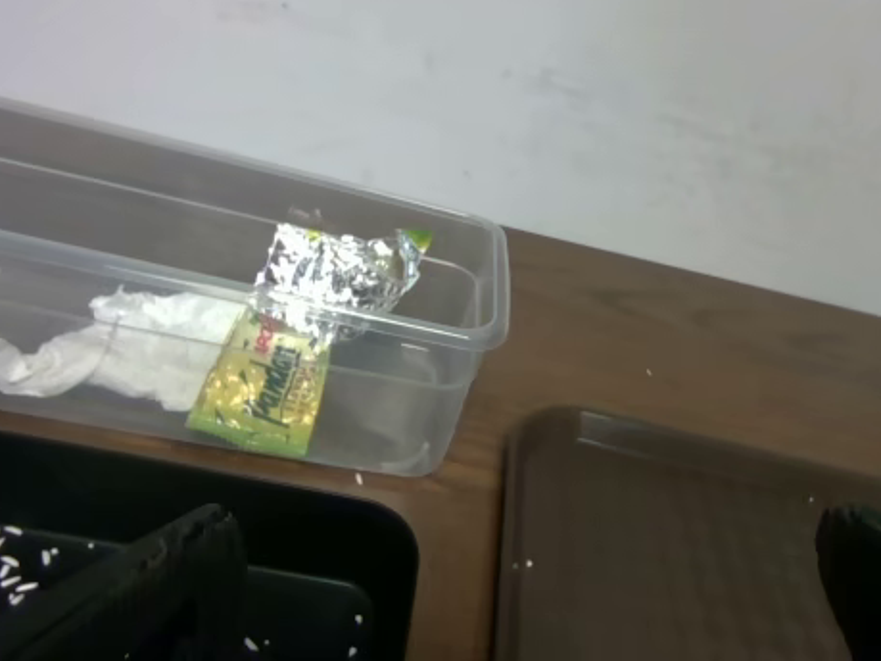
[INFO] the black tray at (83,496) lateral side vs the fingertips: left
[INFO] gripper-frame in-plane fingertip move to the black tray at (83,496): left: 0.171 m, then down: 0.095 m
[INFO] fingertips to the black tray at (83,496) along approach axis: 0.112 m
